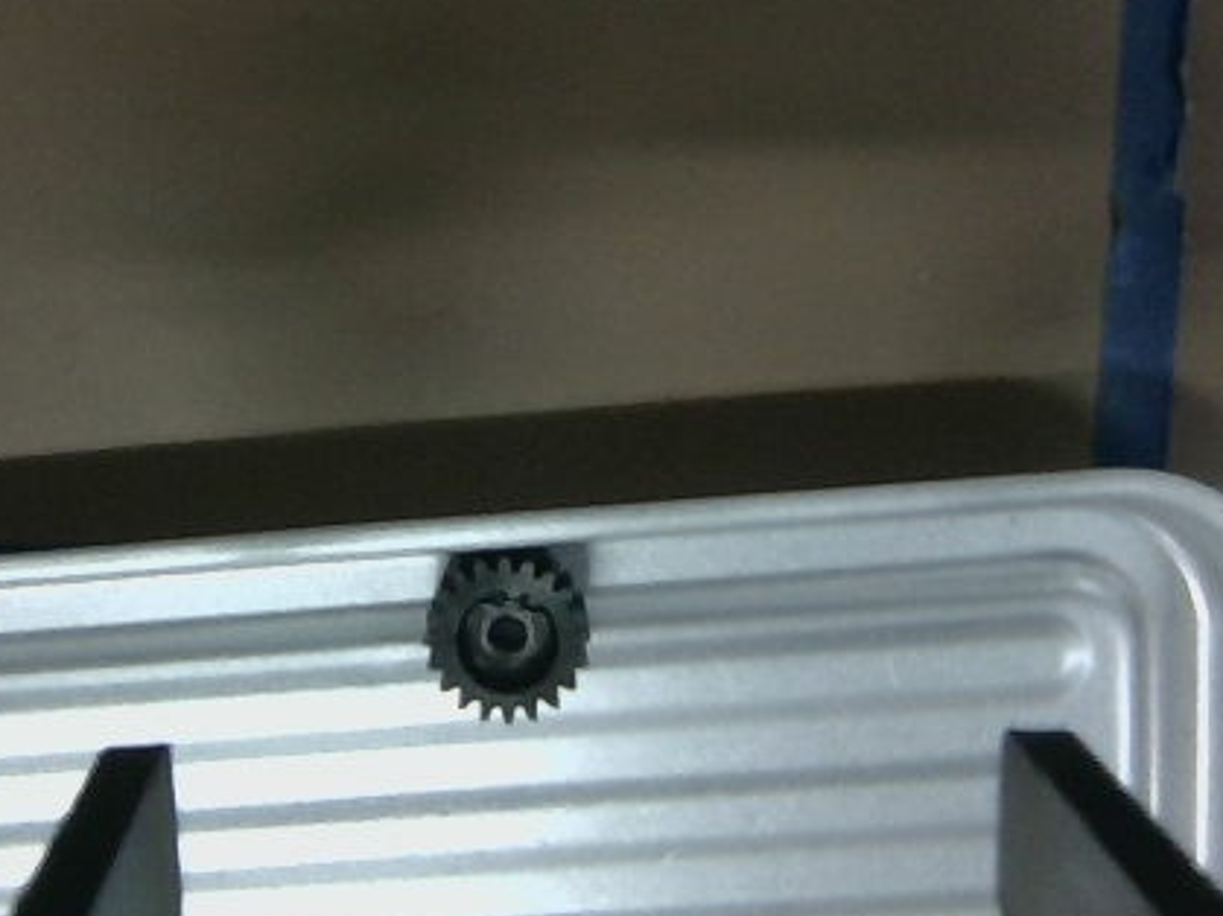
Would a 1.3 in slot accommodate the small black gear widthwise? yes
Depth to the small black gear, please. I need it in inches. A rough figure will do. about 7 in
